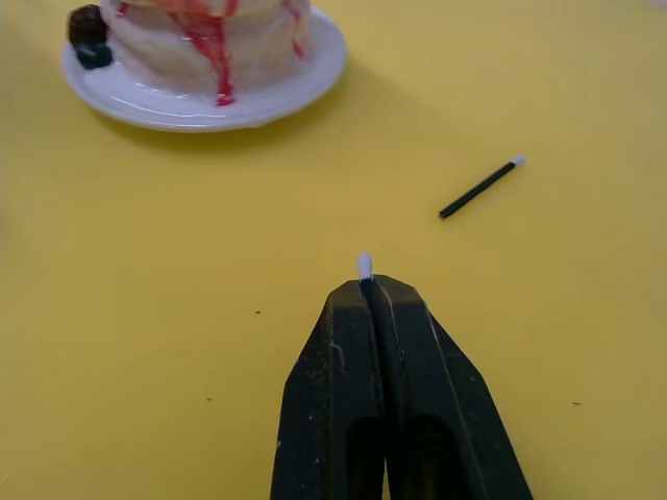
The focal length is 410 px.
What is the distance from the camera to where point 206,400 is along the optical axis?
0.095 meters

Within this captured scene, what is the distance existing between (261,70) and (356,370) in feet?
0.469

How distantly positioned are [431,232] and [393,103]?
2.99 inches

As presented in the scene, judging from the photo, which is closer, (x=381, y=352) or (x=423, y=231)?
(x=381, y=352)

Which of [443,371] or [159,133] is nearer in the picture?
[443,371]

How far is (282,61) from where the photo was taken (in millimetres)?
172

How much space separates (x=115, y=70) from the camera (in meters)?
0.171

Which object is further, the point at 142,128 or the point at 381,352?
the point at 142,128

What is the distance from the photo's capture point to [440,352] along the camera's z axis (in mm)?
67

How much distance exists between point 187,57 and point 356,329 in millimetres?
136

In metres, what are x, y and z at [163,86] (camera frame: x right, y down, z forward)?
(-0.070, -0.066, 0.165)

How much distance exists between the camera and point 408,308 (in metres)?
0.075

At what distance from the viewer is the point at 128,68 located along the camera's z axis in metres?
0.167

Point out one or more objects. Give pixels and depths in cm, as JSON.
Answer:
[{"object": "match", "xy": [364, 267], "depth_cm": 10.3}]

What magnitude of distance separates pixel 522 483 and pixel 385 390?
0.022 meters

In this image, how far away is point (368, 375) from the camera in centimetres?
6.3

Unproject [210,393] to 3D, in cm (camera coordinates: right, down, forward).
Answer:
(-3.0, 3.5, 9.6)

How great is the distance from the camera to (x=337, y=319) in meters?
0.073
